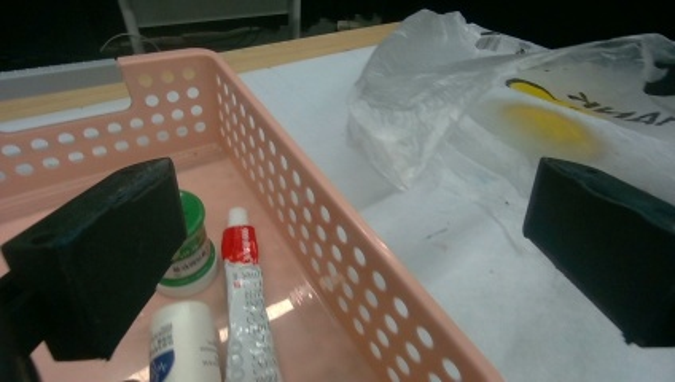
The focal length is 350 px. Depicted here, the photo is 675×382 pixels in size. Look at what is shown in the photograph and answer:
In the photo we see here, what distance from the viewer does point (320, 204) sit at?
0.182 metres

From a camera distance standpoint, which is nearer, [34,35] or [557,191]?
[557,191]

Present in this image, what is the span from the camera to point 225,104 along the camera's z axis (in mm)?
261

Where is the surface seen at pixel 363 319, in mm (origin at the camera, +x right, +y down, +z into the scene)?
(13, 67, 180)

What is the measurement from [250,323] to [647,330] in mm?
170

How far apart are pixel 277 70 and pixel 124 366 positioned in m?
0.336

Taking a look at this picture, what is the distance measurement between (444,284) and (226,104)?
0.204 meters

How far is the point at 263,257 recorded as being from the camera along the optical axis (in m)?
0.235

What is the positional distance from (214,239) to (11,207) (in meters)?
0.139

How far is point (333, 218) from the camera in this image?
175mm

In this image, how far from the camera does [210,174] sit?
281 mm

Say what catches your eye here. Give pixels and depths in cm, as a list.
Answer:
- basket (335, 239): 18.0 cm
- tube (242, 304): 19.4 cm

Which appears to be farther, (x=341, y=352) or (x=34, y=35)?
(x=34, y=35)

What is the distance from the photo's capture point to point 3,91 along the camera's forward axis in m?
0.210

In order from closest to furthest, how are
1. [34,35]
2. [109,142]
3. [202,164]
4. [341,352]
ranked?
1. [341,352]
2. [109,142]
3. [202,164]
4. [34,35]

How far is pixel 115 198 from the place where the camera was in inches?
2.52

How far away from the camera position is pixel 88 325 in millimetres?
56

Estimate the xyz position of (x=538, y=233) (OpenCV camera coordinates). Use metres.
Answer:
(0.048, 0.010, 0.082)
